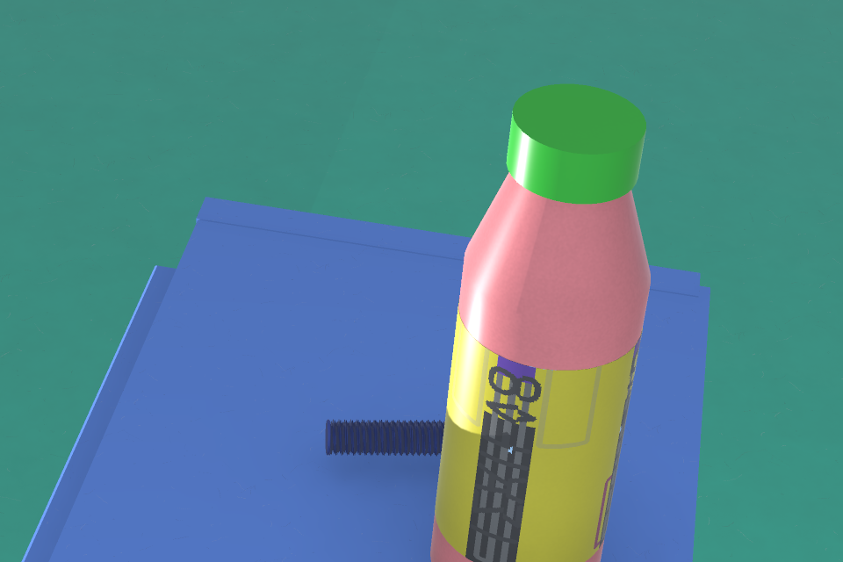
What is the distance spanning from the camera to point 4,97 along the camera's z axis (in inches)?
124.90

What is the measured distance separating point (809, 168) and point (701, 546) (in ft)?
2.98

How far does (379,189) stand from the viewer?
3053 mm

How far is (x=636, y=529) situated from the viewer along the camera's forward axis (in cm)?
55.6

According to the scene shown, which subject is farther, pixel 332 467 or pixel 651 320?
pixel 651 320

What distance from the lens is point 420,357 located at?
60.9cm

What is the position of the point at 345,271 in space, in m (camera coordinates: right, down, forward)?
(-0.023, -0.003, 0.640)

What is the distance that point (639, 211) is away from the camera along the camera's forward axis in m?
3.06

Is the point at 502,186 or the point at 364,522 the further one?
the point at 364,522

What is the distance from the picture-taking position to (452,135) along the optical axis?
3191mm

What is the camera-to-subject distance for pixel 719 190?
3.13 meters

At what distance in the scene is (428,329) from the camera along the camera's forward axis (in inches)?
24.40

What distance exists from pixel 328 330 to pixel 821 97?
2.86m

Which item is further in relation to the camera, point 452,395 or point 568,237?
point 452,395

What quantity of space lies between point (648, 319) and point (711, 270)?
234.4 centimetres

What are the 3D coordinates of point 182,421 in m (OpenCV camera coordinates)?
(-0.066, 0.039, 0.577)

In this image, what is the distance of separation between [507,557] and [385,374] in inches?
4.01
